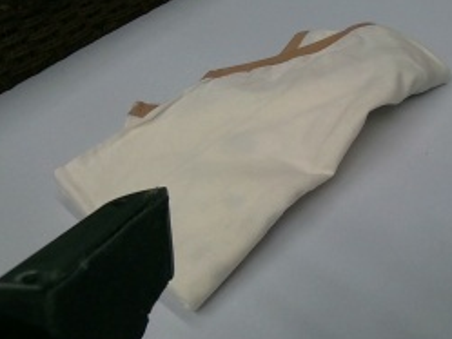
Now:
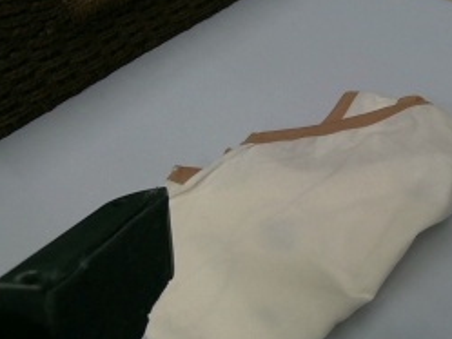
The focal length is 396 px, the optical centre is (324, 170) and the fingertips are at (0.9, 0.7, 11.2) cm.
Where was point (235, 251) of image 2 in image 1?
[197, 160]
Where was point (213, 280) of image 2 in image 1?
[177, 185]
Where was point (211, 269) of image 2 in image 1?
[175, 177]
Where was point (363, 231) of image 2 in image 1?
[320, 124]
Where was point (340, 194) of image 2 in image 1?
[296, 103]
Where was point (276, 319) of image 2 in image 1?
[241, 202]
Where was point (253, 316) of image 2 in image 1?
[218, 204]
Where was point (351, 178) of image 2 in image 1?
[305, 88]
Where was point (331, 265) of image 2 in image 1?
[290, 157]
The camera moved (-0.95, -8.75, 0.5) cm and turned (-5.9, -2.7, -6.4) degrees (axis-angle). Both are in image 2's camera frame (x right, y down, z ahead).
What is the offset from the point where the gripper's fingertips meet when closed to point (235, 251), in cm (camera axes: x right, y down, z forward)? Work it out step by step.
In image 1: (197, 160)
Lens distortion: small
Corrected for the turn = (197, 160) rotated by (5.9, 2.7, 6.4) degrees = (220, 106)
Shift in y = 106 - 251 = -145 px
Pixels from centre = 106 - 170 = -64 px
Depth = (focal length × move down - pixels from centre × move ahead) / shift = (396 × (-8.75) - (-64) × 0.5) / (-145) = (-3465 - (-32)) / (-145) = -3433 / (-145) = 23.7 cm
Right of the camera = (x - centre x) × depth / focal length = (235 - 324) × 23.7 / 396 = -5.3 cm
Down from the camera = (y - centre y) × depth / focal length = (251 - 170) × 23.7 / 396 = 4.8 cm
From the fingertips = (right, down, depth) - fingertips = (-5.3, 4.8, 23.7) - (0.9, 0.7, 11.2) = (-6.2, 4.1, 12.5) cm
Would closing now pinch that exact spot? no
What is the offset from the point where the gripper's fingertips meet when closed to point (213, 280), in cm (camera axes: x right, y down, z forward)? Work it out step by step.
In image 1: (177, 185)
Lens distortion: small
Corrected for the turn = (177, 185) rotated by (5.9, 2.7, 6.4) degrees = (199, 129)
Shift in y = 129 - 280 = -151 px
Pixels from centre = 129 - 170 = -41 px
Depth = (focal length × move down - pixels from centre × move ahead) / shift = (396 × (-8.75) - (-41) × 0.5) / (-151) = (-3465 - (-20.5)) / (-151) = -3444.5 / (-151) = 22.8 cm
Right of the camera = (x - centre x) × depth / focal length = (213 - 324) × 22.8 / 396 = -6.4 cm
Down from the camera = (y - centre y) × depth / focal length = (280 - 170) × 22.8 / 396 = 6.3 cm
From the fingertips = (right, down, depth) - fingertips = (-6.4, 6.3, 22.8) - (0.9, 0.7, 11.2) = (-7.3, 5.6, 11.6) cm
Would closing now pinch that exact spot? no
